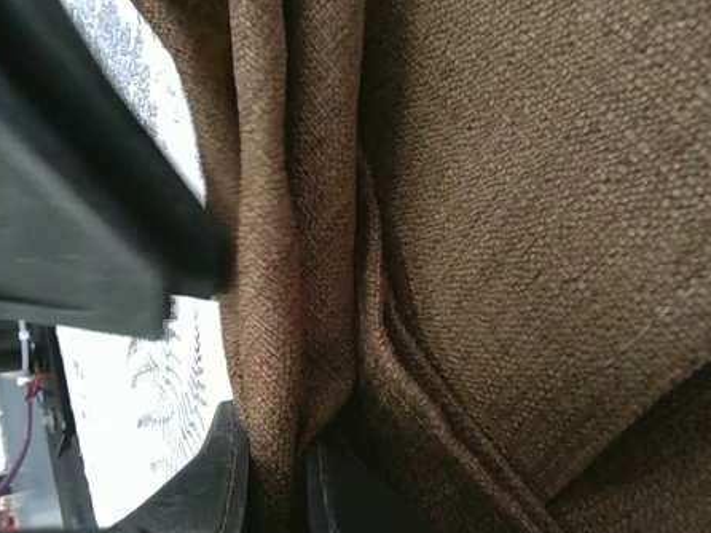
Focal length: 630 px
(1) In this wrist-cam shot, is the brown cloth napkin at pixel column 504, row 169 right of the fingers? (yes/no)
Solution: Yes.
